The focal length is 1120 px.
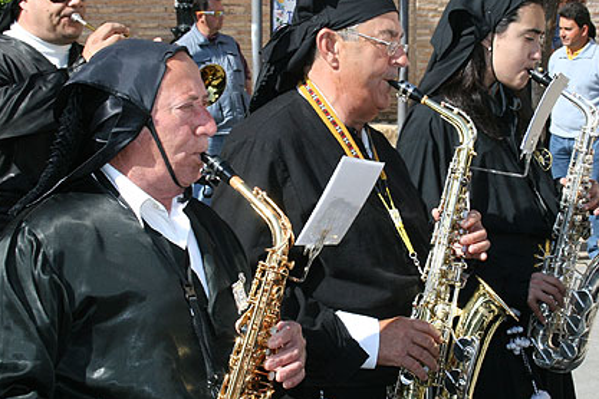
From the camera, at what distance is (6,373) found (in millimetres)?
2435

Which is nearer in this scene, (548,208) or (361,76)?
(361,76)

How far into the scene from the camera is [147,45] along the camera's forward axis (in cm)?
277

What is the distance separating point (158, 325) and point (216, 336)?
0.77ft

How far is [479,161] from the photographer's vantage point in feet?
13.7

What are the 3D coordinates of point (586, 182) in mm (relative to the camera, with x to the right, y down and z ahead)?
(1216, -70, 4680)

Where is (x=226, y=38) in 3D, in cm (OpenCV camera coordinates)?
(-64, -141, 981)

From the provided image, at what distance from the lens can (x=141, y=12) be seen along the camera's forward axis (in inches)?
629

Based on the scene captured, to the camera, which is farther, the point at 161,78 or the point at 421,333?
the point at 421,333

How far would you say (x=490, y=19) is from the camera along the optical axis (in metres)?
4.31

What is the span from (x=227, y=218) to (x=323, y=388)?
595mm

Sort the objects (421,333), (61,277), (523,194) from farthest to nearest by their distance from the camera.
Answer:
(523,194)
(421,333)
(61,277)

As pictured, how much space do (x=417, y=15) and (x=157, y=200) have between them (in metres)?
14.8

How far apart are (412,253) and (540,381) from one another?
956mm

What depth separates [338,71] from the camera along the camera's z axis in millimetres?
3583

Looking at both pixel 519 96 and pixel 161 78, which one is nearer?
pixel 161 78

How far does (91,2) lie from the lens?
15656mm

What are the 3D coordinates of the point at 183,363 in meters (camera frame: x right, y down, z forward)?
(-0.26, 0.37, 2.56)

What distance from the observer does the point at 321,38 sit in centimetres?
360

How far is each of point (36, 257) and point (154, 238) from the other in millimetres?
276

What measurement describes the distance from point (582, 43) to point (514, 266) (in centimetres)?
617

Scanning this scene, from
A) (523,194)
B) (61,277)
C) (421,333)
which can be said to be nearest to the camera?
(61,277)

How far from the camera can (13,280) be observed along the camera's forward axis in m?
2.50
